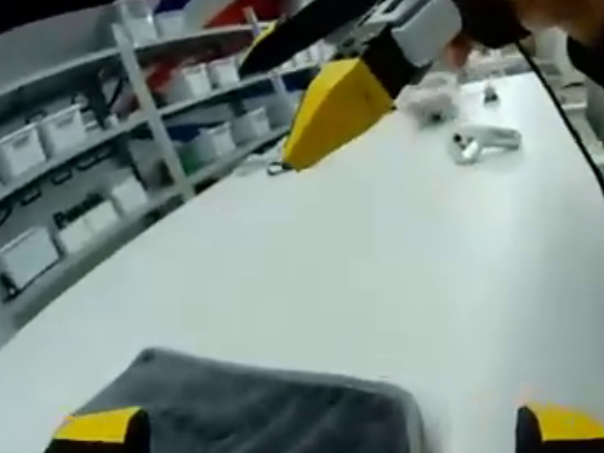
Prompt: Give the depth of the white tabletop near x=463, y=288 relative to the camera.
Response: Somewhere near 28.5 centimeters.

Prompt: Tell me how far into the scene the spot at x=296, y=394 sits, measured from the camera.
Response: 23.7 centimeters, roughly.

Prompt: Tell me by how much the spot at x=133, y=96 is farther from the camera than the spot at x=204, y=230.
Response: The spot at x=133, y=96 is 202.6 centimeters farther back.

Prompt: Find the depth of the spot at x=187, y=197.
Response: Roughly 258.2 centimeters.

Prompt: Which is farther from the spot the photo was taken from, the spot at x=319, y=281 or the spot at x=230, y=136?
Response: Probably the spot at x=230, y=136.

Prompt: Has the spot at x=418, y=356 got more than 60 centimeters of space between it and the camera? Yes or no?
Response: No.

